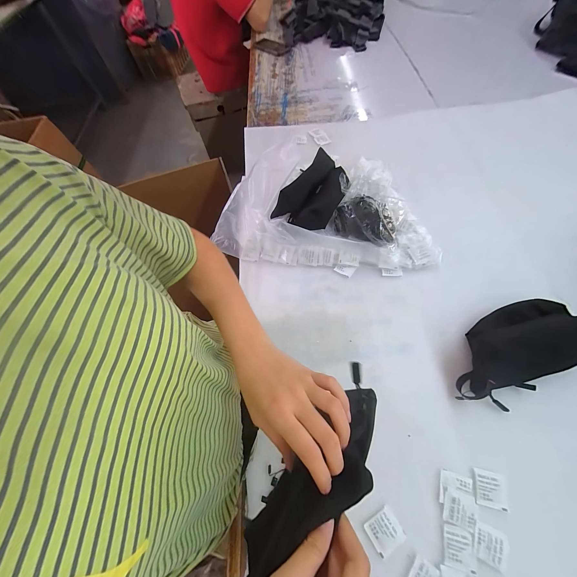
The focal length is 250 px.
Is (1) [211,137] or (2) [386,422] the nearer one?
(2) [386,422]

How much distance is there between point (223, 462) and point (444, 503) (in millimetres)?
302

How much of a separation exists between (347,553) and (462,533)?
0.827ft

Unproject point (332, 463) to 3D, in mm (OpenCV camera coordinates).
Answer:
(36, 143, 203)

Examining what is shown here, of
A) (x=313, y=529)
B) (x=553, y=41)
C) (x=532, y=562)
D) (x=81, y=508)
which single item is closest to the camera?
(x=81, y=508)

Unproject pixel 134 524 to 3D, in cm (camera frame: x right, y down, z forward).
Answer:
(-10.3, 15.7, 16.5)

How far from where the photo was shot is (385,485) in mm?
346

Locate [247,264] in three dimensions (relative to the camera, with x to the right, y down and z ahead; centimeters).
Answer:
(-9.0, -5.2, 54.7)

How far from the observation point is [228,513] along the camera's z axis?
295 mm

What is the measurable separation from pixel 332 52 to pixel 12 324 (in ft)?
4.56

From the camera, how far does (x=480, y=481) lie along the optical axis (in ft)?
1.12

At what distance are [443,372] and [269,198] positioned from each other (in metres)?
0.47

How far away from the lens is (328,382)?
0.24 meters

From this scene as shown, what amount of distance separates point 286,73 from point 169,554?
4.194ft

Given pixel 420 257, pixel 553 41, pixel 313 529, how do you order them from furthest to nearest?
pixel 553 41 > pixel 420 257 > pixel 313 529

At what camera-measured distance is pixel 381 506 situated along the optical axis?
33.5 centimetres

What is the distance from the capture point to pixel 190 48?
133.5cm

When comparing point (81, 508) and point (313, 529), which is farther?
point (313, 529)

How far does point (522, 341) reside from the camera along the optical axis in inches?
13.51

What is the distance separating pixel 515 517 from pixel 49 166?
631 millimetres

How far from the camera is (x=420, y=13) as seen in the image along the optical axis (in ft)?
3.38

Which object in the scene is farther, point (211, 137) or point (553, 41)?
point (211, 137)

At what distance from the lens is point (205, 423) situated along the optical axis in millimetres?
252
